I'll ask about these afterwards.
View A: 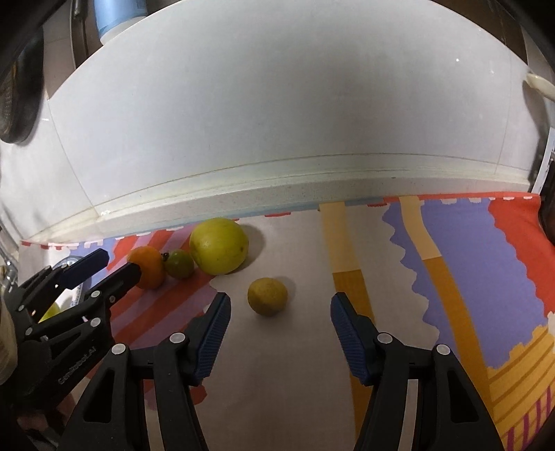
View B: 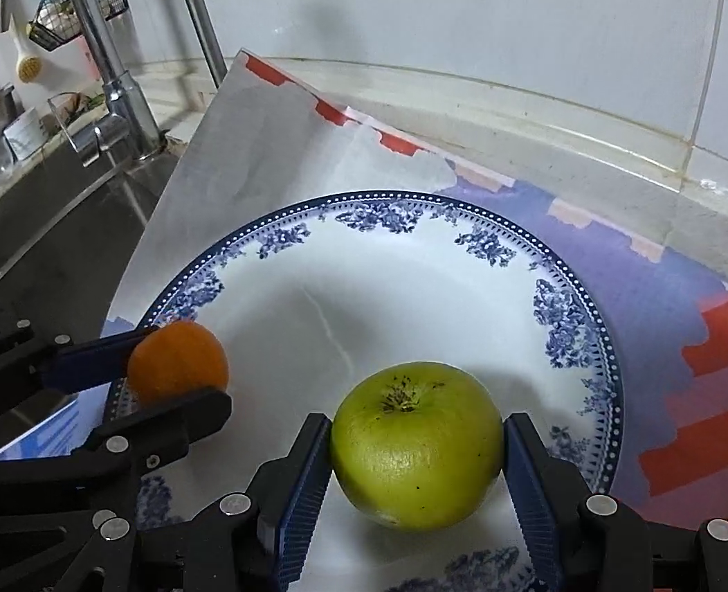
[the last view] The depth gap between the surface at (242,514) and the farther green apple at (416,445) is 2.3cm.
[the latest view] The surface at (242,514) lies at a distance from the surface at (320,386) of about 9.8cm.
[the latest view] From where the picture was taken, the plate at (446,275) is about 18.9cm away.
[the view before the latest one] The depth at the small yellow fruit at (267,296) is 14.1cm.
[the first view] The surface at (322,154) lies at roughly 18.9cm from the camera.
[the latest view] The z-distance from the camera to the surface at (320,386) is 16.8cm.
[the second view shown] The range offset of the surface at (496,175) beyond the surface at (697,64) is 10.1cm.
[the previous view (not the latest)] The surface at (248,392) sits 11.2cm from the camera.
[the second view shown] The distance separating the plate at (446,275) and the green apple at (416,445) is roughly 10.8cm.
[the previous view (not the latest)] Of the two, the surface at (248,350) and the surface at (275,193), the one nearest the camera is the surface at (248,350).
